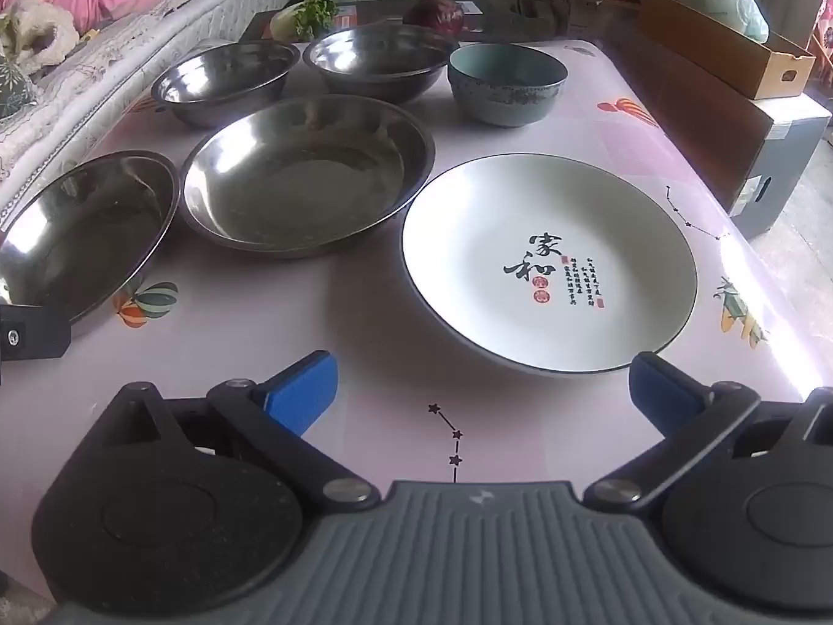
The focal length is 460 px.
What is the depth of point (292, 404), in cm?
9.3
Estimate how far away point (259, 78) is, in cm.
44.0
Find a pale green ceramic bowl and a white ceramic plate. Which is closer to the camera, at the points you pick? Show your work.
Pale green ceramic bowl: at (497, 99), depth ≈ 38.8 cm
White ceramic plate: at (555, 266), depth ≈ 29.6 cm
Compare the depths: 29.6 < 38.8
Closer to the camera: white ceramic plate
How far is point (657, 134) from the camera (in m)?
0.47
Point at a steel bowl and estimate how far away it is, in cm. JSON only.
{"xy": [224, 83], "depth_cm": 43.6}
